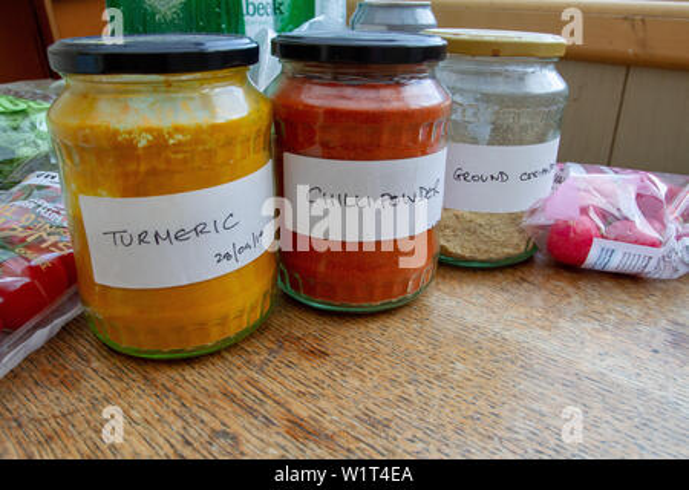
Input: The glass jar at x=166, y=189 — depth?
[1] 6.6 inches [2] 12.2 inches [3] 22.4 inches [4] 3.6 inches
Output: 2
Input: The metal screw-top lid at x=359, y=48 — depth?
[1] 6.4 inches [2] 12.7 inches
Output: 2
Input: The white paper label at x=178, y=233 — depth?
[1] 12.6 inches [2] 22.5 inches
Output: 1
Input: The jar filled with red chilli powder at x=360, y=166 — depth?
[1] 4.0 inches [2] 13.7 inches [3] 7.4 inches
Output: 2
Input: The black jar lid at x=152, y=54 — depth?
[1] 1.3 inches [2] 5.4 inches [3] 2.6 inches [4] 11.2 inches
Output: 4
Input: The spot at x=72, y=389 — depth?
[1] 6.9 inches [2] 12.9 inches
Output: 2
Input: Is it more than 20 inches from the camera to the spot at x=150, y=160?
[1] Yes [2] No
Output: 2
